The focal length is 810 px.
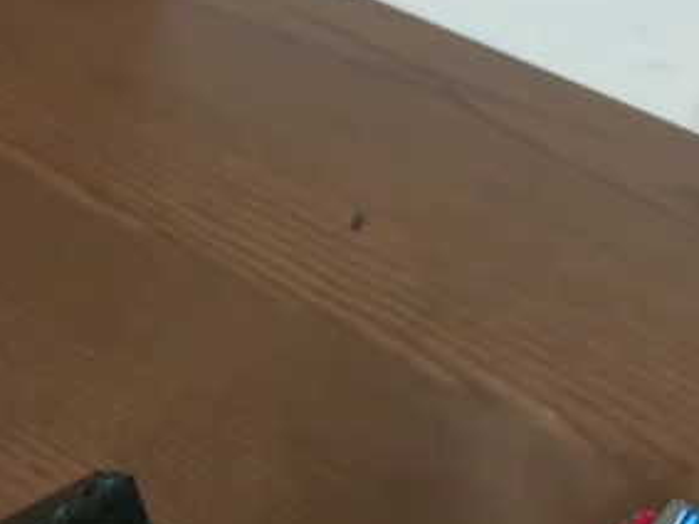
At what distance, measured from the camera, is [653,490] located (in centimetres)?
30.5

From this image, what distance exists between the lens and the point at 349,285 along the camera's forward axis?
38.0 cm

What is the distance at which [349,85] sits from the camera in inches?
21.10

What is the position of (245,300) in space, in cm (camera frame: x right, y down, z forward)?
(-4.2, 1.6, 36.2)

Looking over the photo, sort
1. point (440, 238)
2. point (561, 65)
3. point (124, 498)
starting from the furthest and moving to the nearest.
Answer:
point (561, 65), point (440, 238), point (124, 498)

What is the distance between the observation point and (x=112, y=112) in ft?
1.523

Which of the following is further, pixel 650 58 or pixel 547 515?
pixel 650 58

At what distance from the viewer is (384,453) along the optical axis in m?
0.307

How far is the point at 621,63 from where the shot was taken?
22.86 inches

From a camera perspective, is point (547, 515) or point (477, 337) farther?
point (477, 337)

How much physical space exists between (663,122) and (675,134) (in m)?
0.017

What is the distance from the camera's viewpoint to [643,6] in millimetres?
553

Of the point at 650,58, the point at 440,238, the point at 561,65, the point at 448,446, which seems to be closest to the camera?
the point at 448,446

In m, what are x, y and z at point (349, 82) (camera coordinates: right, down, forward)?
(0.002, -0.119, 0.539)

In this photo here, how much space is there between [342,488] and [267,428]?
0.120ft

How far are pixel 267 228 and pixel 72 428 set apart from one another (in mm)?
137

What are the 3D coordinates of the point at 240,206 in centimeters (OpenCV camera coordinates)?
(-5.1, -2.8, 41.5)

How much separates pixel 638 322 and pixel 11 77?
1.188ft

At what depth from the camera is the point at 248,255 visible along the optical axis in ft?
1.266

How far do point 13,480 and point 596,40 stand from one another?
481 mm

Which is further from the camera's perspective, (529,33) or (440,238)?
(529,33)

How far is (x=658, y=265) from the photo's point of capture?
0.429 m

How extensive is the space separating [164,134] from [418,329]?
0.612 ft
